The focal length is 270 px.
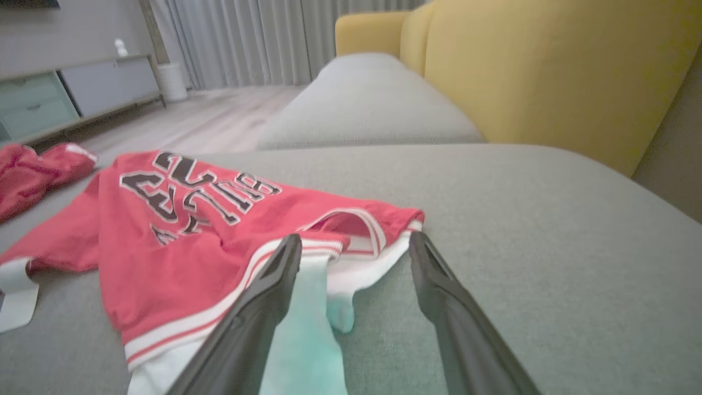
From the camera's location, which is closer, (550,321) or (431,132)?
(550,321)

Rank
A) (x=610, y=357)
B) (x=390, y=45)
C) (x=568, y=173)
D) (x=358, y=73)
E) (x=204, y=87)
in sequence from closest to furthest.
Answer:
(x=610, y=357)
(x=568, y=173)
(x=358, y=73)
(x=390, y=45)
(x=204, y=87)

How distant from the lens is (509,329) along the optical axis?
17.3 cm

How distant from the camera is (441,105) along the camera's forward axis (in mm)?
745

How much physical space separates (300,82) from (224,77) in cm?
100.6

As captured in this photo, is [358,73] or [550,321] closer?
[550,321]

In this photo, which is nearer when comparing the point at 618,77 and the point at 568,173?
the point at 568,173

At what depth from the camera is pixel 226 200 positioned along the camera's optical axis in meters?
0.251

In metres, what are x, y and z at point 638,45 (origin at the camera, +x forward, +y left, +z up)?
(0.435, -0.499, 0.304)

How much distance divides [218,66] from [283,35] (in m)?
0.947

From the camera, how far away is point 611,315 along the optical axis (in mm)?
176

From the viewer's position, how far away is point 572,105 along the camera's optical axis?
0.503 meters

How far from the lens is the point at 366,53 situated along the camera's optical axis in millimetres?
2374

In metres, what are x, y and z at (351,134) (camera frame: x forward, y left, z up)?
(0.616, 0.000, 0.196)

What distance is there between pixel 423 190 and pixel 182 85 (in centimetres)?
358.0

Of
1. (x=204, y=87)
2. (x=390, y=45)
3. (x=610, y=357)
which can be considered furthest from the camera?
(x=204, y=87)

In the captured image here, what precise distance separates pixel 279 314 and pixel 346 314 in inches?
3.85

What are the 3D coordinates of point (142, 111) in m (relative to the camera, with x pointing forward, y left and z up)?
(2.627, 2.080, 1.079)

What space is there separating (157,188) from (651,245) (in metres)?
0.467

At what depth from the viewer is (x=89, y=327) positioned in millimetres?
186

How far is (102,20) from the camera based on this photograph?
222.1cm

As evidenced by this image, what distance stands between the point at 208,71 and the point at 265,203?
411.6 centimetres

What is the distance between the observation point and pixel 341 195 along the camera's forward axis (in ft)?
0.978
